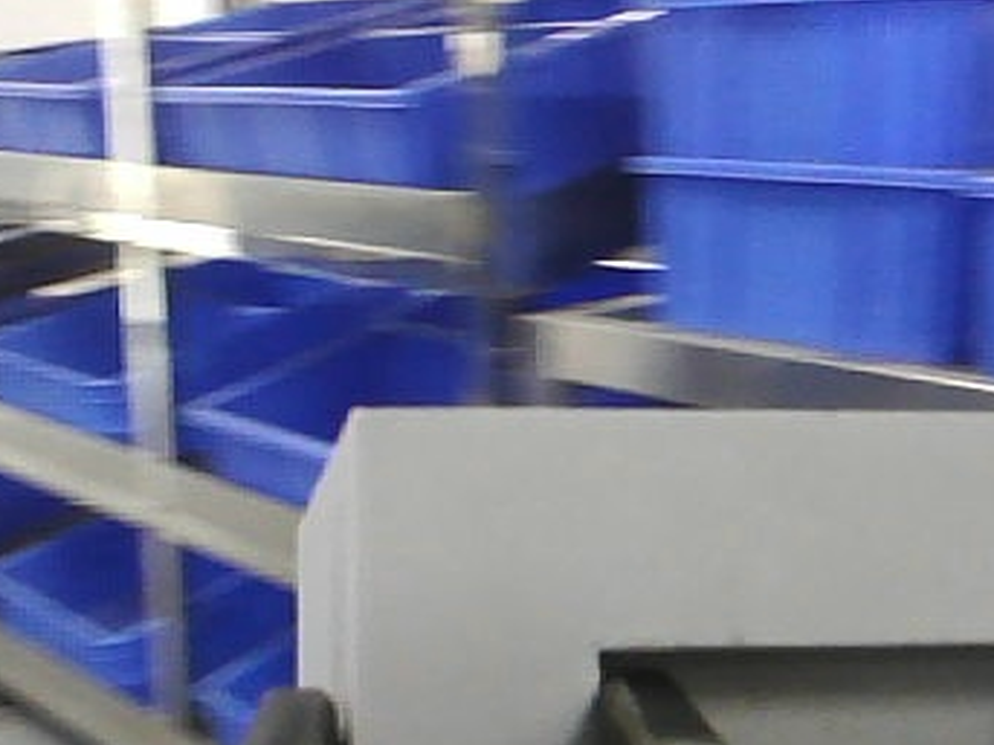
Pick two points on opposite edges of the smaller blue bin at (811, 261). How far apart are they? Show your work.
True size ≈ 29.8 cm
Opposite edges: (657, 254), (970, 269)
Size in the image = √((970 − 657)² + (269 − 254)²) = 313 px
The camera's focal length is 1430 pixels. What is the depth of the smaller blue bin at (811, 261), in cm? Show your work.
Depth = focal length × true size ÷ size in the image = 1430 × 29.8 ÷ 313 = 136.1 cm
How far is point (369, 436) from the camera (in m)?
0.12
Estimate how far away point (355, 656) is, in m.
0.11
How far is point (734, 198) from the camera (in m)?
1.32
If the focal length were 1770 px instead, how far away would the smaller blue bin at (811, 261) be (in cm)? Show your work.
Depth = focal length × true size ÷ size in the image = 1770 × 29.8 ÷ 313 = 168.5 cm
